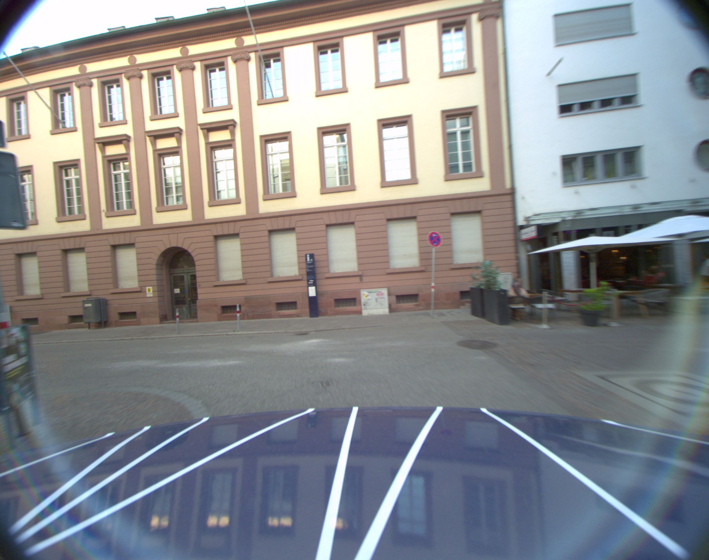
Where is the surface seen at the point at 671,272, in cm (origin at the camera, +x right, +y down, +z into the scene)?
(1235, -40, 973)

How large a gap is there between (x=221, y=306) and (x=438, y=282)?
989 cm

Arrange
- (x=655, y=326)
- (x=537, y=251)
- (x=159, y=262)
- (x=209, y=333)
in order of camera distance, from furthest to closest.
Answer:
(x=159, y=262)
(x=537, y=251)
(x=209, y=333)
(x=655, y=326)

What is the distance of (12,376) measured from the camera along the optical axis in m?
2.90

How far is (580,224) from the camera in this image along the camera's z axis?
32.9ft

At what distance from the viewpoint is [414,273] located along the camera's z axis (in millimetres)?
10651

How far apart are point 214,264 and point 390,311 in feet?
27.7

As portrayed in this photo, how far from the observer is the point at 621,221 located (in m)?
9.91

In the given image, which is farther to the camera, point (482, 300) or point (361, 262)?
point (361, 262)

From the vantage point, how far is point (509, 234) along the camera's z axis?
405 inches

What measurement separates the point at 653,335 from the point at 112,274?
20149 mm

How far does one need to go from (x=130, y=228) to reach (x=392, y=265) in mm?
12750

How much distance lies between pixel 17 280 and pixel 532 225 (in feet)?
81.6

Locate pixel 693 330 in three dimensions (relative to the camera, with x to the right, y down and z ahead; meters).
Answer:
(8.17, 1.15, 6.02)

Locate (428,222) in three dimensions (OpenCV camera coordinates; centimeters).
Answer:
(309, -256, 1057)

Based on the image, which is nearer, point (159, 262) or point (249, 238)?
point (249, 238)

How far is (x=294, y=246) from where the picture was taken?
11472 mm

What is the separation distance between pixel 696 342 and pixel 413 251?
7776 millimetres

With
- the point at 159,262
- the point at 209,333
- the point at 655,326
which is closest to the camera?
the point at 655,326

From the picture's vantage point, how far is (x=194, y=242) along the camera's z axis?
11.8 meters

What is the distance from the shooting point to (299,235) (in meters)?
11.2

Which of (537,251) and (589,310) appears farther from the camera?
(537,251)

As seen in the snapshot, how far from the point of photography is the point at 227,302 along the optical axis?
1157 centimetres
